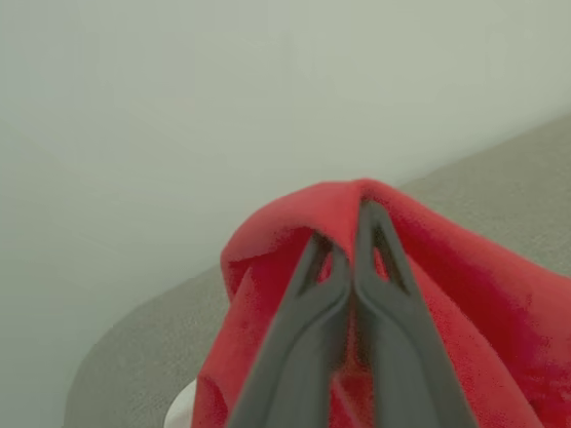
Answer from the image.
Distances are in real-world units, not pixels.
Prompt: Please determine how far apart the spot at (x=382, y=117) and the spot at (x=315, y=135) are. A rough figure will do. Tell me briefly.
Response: The distance is about 73mm.

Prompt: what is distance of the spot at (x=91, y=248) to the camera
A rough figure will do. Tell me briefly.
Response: That's 444mm.

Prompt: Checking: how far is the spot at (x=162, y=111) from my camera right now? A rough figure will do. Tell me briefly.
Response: Roughly 403mm.

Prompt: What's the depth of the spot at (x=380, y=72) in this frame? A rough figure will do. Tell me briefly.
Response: That's 464mm.

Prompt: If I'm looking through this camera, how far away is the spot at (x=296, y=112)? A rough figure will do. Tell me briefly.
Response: Around 450mm.

